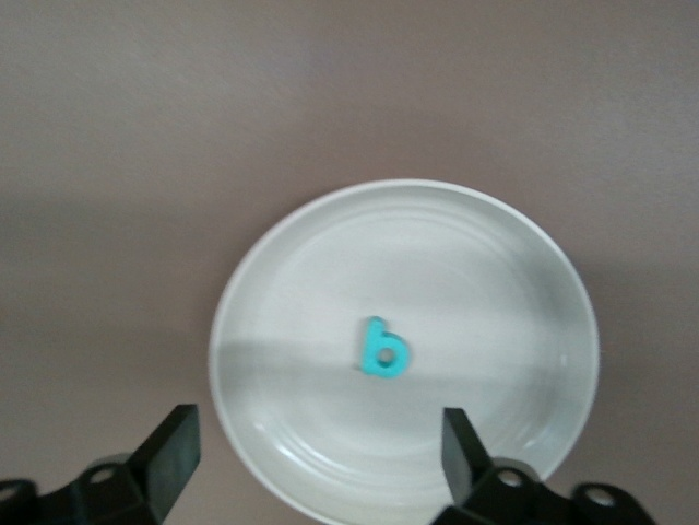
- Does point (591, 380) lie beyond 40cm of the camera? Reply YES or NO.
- NO
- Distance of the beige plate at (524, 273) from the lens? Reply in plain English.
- I'd say 21.9cm.
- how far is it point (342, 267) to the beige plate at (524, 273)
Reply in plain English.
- 9.5cm
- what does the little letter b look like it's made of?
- plastic or foam, it seems
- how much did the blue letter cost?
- i can't tell the price of the letter from a photo.
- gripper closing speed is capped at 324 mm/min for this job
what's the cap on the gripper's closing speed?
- it's capped at 324 mm/min.
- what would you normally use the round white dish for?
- it's normally used for holding or serving food.
